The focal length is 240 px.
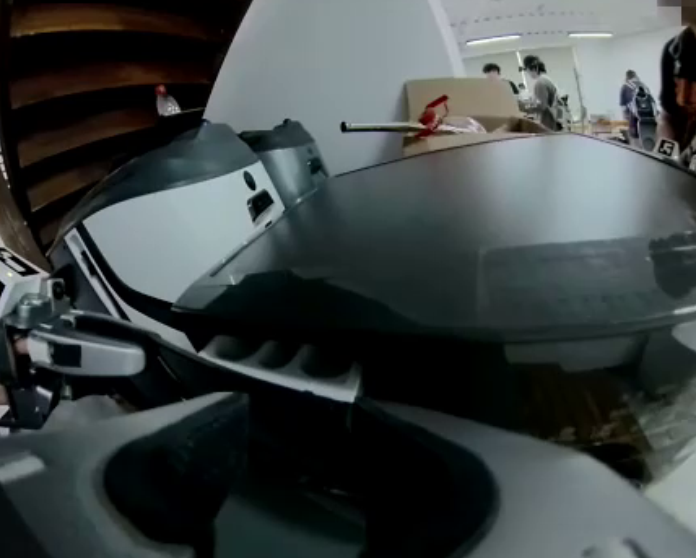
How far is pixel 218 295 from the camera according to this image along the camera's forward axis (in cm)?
16.1

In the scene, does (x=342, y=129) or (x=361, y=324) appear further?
(x=342, y=129)

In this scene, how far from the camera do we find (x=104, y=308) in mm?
436

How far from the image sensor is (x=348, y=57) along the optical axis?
43.89 inches

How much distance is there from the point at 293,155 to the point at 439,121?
2.048 ft

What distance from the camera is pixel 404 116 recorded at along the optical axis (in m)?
1.280

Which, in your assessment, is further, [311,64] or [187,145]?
[311,64]

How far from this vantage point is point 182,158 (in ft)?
1.221

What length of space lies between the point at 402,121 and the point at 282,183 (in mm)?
839

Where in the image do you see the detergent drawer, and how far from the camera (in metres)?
(274, 360), 0.131 metres

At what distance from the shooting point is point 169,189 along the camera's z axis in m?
0.350

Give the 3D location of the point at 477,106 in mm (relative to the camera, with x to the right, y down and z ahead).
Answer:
(696, -863, 1072)

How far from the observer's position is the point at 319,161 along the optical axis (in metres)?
1.217

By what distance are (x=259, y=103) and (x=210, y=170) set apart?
1298 mm

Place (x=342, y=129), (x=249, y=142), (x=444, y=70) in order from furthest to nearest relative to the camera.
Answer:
1. (x=444, y=70)
2. (x=249, y=142)
3. (x=342, y=129)

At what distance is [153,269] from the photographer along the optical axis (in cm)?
38.9

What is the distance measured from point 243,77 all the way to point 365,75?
2.534 feet

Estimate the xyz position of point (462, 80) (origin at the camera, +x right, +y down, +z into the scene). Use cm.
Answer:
(65.5, -103.3, 107.3)
